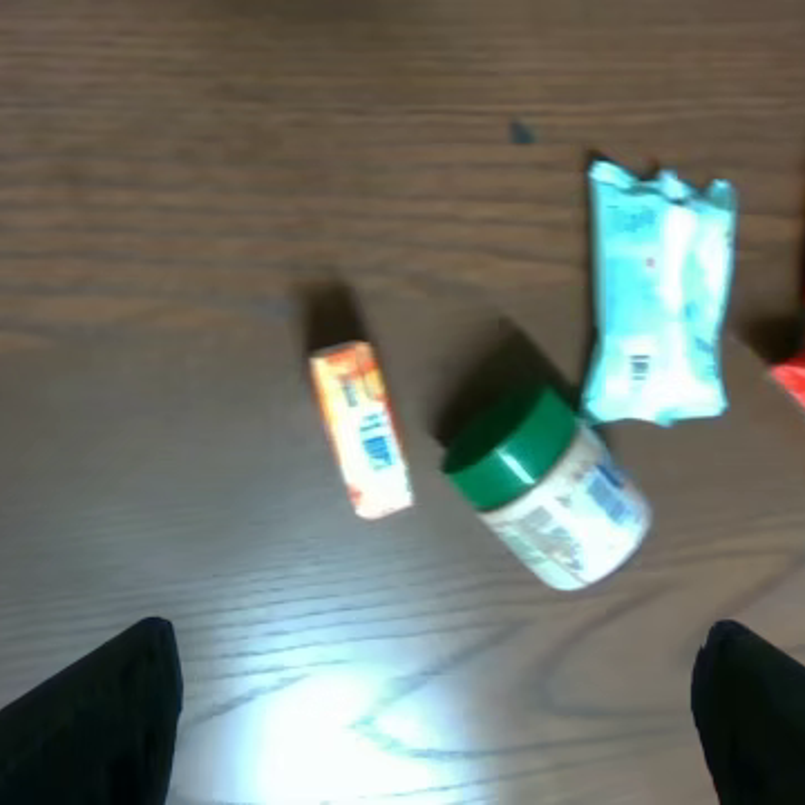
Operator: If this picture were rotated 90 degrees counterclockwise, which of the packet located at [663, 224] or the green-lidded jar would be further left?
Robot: the packet
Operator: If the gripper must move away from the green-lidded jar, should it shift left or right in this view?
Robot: left
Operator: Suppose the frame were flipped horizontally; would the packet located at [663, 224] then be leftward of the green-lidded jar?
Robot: yes
